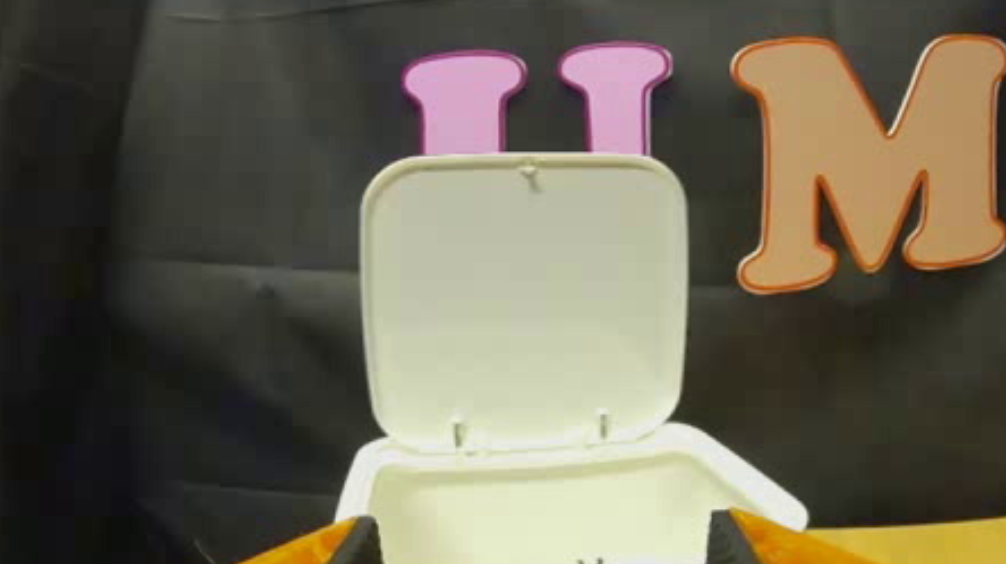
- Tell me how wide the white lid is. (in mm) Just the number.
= 189
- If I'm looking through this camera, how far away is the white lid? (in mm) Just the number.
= 406
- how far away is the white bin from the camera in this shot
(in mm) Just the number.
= 413
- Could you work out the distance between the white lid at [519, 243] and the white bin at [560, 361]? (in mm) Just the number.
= 85
